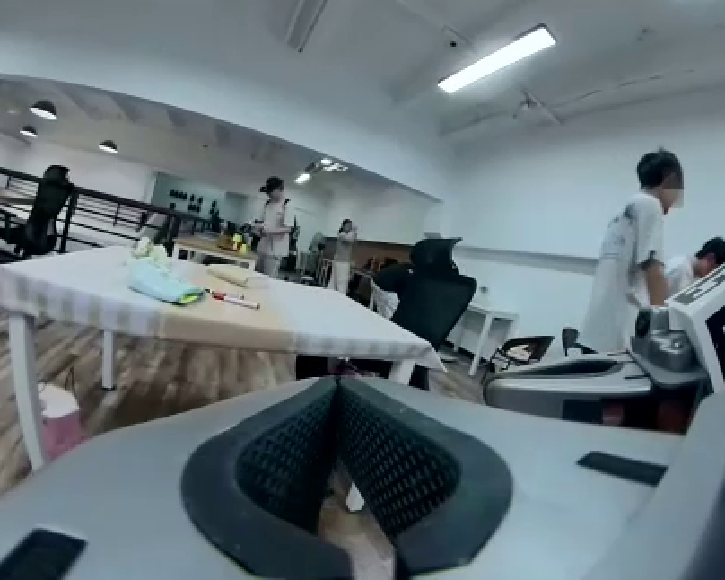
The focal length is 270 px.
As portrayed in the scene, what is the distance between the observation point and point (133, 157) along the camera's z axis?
3799 mm

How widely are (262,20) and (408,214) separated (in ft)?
13.53

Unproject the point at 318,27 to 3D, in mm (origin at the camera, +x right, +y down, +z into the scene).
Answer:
(-475, -3253, 2421)

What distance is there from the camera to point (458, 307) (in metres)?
1.28

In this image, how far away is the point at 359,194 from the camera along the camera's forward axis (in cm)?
610.7

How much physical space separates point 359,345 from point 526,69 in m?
3.51

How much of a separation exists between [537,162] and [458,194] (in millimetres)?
1400

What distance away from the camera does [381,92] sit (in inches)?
139.38

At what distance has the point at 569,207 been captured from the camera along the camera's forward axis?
2.90 m

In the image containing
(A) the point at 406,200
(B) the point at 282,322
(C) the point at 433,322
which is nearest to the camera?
(B) the point at 282,322

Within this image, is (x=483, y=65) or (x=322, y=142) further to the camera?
(x=322, y=142)

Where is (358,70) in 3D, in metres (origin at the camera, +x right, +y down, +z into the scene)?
(0.004, -3.202, 3.219)

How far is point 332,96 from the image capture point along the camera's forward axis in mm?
3245

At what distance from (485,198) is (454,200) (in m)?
0.60

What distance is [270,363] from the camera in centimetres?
215.3

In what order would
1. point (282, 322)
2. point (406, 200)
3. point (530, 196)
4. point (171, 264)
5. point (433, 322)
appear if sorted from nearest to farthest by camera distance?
point (282, 322) → point (171, 264) → point (433, 322) → point (530, 196) → point (406, 200)

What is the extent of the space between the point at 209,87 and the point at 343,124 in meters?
1.93

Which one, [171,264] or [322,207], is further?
[322,207]

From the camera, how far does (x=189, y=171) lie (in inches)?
174.21

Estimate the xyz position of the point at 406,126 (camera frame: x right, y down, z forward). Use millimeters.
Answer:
(764, -2609, 3888)

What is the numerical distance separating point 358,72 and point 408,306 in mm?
3718

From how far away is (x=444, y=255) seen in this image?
4.574 feet
